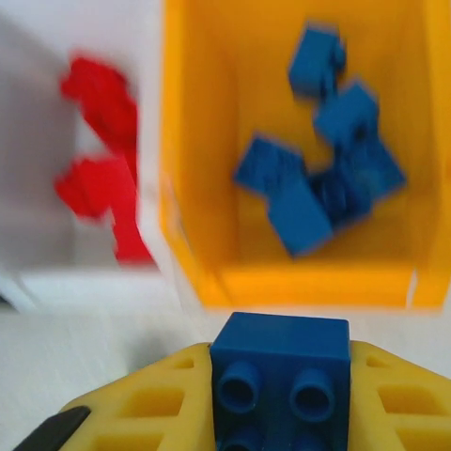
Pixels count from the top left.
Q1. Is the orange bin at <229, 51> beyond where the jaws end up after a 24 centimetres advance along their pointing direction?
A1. No.

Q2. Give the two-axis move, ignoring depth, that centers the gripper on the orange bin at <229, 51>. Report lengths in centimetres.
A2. 2.9 centimetres left; 7.0 centimetres up.

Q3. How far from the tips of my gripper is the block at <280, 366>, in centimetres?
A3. Approx. 1.9 centimetres.

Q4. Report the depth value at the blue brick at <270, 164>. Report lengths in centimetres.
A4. Approx. 20.6 centimetres.

